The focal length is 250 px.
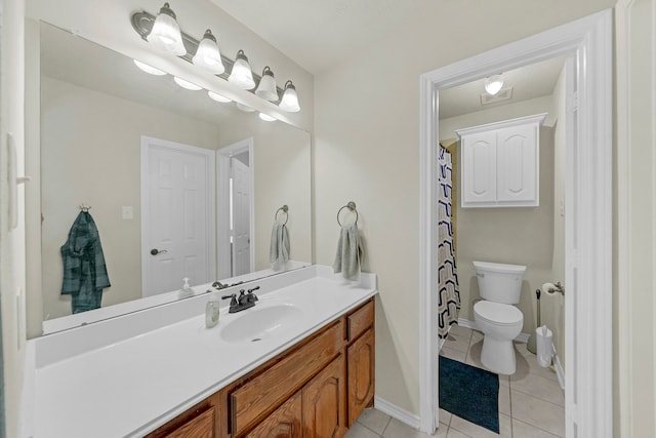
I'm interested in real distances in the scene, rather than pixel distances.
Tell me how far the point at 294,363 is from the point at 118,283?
32.0 inches

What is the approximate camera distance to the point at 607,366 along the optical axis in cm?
101

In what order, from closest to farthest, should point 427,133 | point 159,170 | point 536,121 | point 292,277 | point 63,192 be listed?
point 63,192 → point 159,170 → point 427,133 → point 292,277 → point 536,121

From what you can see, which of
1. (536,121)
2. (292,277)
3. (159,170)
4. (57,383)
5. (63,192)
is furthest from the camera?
(536,121)

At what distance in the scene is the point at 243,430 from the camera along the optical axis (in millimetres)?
826

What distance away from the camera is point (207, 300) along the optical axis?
1274 millimetres

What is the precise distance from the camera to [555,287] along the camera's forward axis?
1.60m

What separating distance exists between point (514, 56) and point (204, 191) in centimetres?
168

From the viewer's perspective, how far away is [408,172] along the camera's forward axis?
1.51 m

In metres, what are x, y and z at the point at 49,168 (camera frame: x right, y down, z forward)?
(-0.99, -0.18, 0.89)

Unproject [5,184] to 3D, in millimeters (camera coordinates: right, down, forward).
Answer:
(-392, -42, 304)

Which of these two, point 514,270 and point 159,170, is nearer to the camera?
point 159,170

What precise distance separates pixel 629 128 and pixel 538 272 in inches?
76.0

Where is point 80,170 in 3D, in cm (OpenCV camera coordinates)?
(-94, -18, 95)

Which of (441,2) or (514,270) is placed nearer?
(441,2)

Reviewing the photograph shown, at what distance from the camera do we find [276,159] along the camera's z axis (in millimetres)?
1760

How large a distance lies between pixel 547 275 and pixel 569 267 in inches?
60.3

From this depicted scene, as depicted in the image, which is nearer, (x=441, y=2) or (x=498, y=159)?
(x=441, y=2)

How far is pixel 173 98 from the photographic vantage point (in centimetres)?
121

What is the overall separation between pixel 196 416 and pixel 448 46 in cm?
194

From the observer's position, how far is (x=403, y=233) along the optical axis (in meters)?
1.54

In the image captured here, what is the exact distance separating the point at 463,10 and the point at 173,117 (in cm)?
159

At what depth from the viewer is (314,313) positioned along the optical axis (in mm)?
1247
